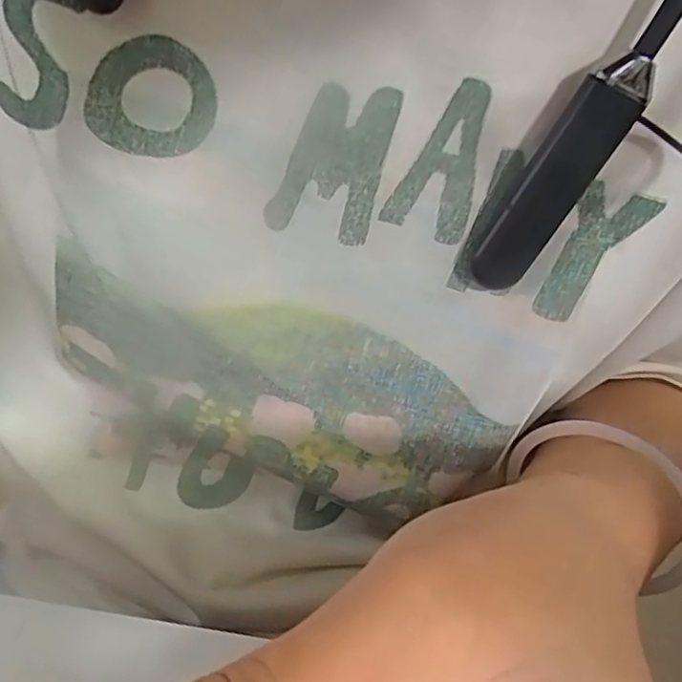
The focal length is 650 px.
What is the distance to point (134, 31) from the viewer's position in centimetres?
18.4

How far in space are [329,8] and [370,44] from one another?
0.014 metres

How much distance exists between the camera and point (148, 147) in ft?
0.633

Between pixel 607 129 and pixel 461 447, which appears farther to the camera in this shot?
pixel 461 447

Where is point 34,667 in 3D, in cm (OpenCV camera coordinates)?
(-6.5, 7.0, 13.9)

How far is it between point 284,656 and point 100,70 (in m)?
0.164

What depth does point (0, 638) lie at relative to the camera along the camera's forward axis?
0.142m

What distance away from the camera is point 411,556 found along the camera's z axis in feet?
0.322

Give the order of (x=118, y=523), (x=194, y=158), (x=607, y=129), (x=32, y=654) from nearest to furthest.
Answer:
1. (x=32, y=654)
2. (x=607, y=129)
3. (x=194, y=158)
4. (x=118, y=523)

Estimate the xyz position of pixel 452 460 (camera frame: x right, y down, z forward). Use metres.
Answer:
(0.037, 0.040, 0.220)

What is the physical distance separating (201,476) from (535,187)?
0.173 m

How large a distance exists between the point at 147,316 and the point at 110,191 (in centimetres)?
4.1

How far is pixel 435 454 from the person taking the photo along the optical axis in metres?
0.221

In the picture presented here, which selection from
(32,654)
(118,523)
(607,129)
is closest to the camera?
(32,654)

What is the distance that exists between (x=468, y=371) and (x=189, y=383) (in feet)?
0.313

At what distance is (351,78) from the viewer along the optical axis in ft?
0.608

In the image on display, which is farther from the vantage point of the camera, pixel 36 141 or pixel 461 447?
pixel 461 447

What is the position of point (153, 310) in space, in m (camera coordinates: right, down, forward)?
(-0.061, -0.010, 0.212)

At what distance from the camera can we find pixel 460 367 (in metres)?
0.213

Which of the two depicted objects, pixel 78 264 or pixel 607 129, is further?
pixel 78 264

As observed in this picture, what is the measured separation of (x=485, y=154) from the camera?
191 mm

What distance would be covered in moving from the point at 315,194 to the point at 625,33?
0.313ft

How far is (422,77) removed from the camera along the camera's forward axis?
0.183 meters
